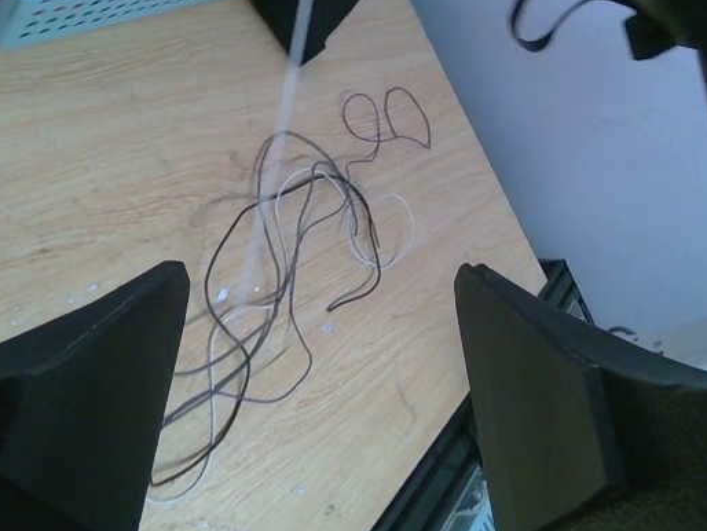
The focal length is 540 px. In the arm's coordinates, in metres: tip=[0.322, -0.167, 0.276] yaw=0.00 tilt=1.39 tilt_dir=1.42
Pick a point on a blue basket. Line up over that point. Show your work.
Blue basket: at (17, 15)
Where the gripper would land: (37, 391)
Error right in the image ≈ -0.077 m
Error up in the image ≈ 0.218 m
Image right, in the arm's axes = (cos(yaw), sin(yaw)) = (cos(0.00), sin(0.00)) = (1.000, 0.000)
Image up, in the arm's axes = (-sin(yaw), cos(yaw)) = (0.000, 1.000)
Move = error right × image right + error up × image up = -0.077 × (1.000, 0.000) + 0.218 × (0.000, 1.000) = (-0.077, 0.218) m
Goal = tip + move = (0.322, -0.167) + (-0.077, 0.218) = (0.245, 0.051) m
Length of the move = √((-0.077)² + 0.218²) = 0.231 m
Lined up to begin with (within 0.02 m)? 0.231 ≥ 0.02, so no
